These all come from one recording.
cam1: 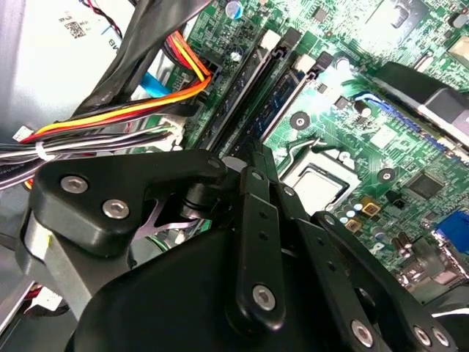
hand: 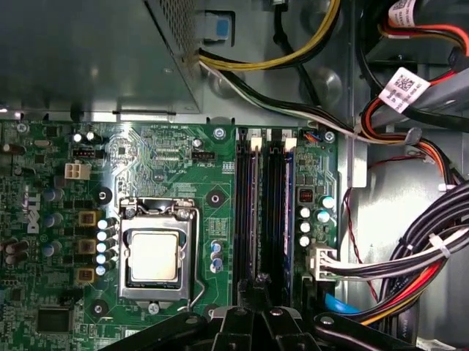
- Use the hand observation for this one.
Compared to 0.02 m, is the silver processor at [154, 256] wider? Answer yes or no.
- Yes.
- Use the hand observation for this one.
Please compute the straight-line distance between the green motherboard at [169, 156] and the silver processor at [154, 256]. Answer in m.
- 0.065 m.
